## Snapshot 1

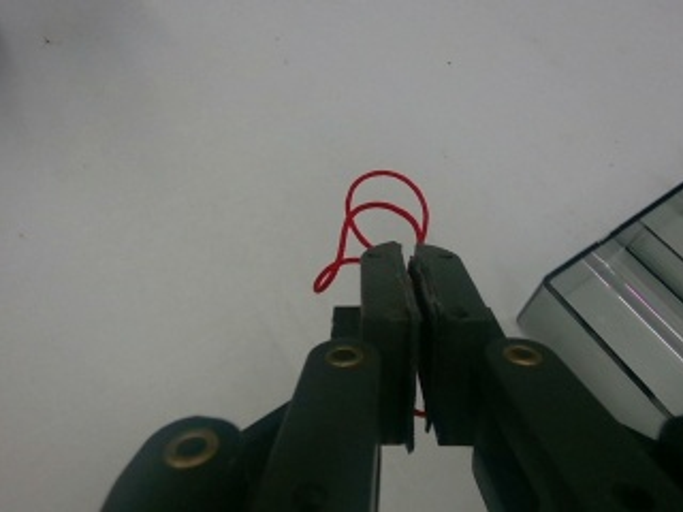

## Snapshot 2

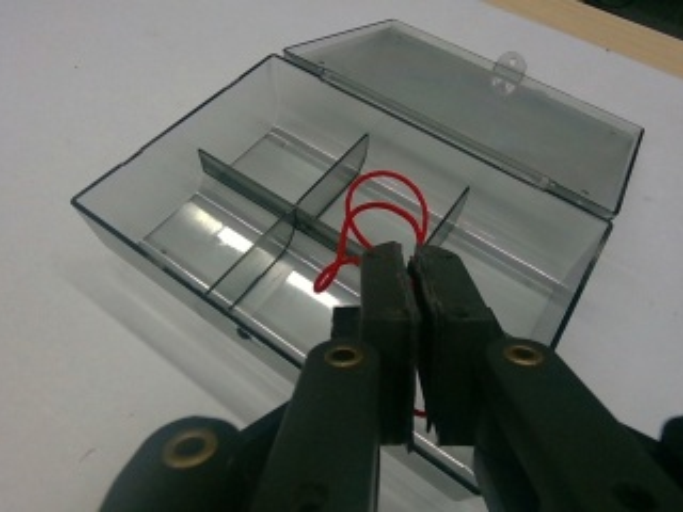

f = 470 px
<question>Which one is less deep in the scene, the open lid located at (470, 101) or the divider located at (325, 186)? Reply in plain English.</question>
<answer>The open lid located at (470, 101) and the divider located at (325, 186) differ in depth, and the closer of them is the divider.</answer>
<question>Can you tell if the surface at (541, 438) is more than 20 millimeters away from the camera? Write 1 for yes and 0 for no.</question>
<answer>1</answer>
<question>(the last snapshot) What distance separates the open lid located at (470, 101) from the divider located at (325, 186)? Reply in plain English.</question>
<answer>The distance of the open lid located at (470, 101) from the divider located at (325, 186) is about 126 millimeters.</answer>
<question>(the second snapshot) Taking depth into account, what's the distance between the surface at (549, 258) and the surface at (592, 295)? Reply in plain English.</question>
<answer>Taking depth into account, the surface at (549, 258) and the surface at (592, 295) are 26 millimeters apart.</answer>
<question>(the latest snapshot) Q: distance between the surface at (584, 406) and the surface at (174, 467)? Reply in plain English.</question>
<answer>As the crow flies, the surface at (584, 406) to the surface at (174, 467) is 51 millimeters.</answer>
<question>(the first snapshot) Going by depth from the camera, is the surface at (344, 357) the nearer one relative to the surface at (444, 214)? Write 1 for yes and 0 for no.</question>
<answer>1</answer>
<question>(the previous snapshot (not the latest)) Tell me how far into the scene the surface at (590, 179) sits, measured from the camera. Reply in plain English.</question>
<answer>The surface at (590, 179) sits 211 millimeters from the camera.</answer>
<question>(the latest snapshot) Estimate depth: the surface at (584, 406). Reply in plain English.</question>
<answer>The estimated depth of the surface at (584, 406) from the camera is 58 millimeters.</answer>
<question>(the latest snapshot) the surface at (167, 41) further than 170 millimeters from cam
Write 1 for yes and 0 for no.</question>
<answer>1</answer>
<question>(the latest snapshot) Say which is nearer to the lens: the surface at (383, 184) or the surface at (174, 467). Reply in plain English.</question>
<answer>When the surface at (383, 184) and the surface at (174, 467) are compared by distance to the camera, the closer is the surface at (174, 467).</answer>
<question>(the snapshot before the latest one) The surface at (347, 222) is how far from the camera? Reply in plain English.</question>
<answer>From where the picture was taken, the surface at (347, 222) is about 203 millimeters away.</answer>
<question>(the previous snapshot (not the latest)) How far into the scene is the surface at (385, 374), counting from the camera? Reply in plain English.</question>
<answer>In camera coordinates, the surface at (385, 374) has a depth of 79 millimeters.</answer>
